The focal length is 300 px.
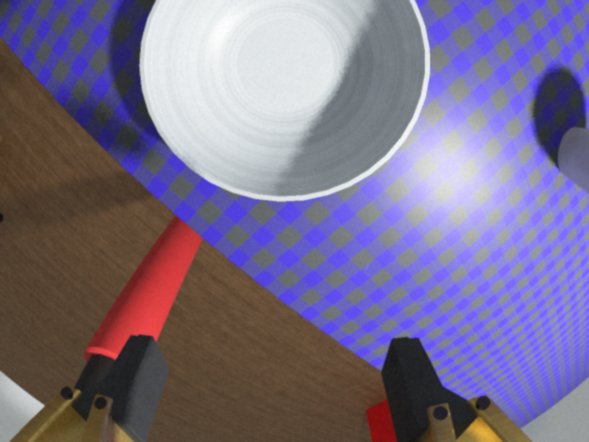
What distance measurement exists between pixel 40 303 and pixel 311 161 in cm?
233.7

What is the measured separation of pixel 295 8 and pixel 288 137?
0.316 ft

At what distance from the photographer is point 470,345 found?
1.131 ft

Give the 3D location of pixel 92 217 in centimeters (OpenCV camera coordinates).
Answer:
(-100.9, -1.6, 126.9)

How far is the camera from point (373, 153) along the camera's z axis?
0.602ft

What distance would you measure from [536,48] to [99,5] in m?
0.38

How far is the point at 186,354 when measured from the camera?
5.577 ft

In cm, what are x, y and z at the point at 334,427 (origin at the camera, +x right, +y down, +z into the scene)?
(35.1, 181.3, 219.3)

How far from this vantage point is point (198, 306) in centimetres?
151.1

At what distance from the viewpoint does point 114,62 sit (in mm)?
188

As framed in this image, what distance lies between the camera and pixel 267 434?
2.23m

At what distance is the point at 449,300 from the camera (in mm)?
302

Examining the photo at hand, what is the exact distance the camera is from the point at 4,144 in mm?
1058

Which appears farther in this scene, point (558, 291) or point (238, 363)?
point (238, 363)

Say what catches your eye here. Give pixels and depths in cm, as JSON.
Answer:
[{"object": "bowl", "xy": [284, 89], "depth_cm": 20.3}]

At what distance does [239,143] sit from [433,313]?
0.906ft

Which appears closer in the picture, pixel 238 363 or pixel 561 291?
pixel 561 291

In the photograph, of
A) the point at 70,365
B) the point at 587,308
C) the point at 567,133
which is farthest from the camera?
the point at 70,365
